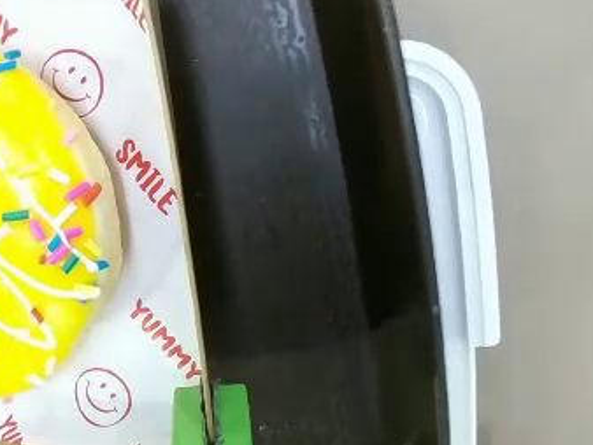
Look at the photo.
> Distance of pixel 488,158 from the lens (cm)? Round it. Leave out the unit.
36
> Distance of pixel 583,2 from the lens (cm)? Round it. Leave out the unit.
34
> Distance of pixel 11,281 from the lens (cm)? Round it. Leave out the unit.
15
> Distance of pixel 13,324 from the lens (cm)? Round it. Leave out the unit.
16
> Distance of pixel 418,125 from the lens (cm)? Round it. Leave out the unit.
35
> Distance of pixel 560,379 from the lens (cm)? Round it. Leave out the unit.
39
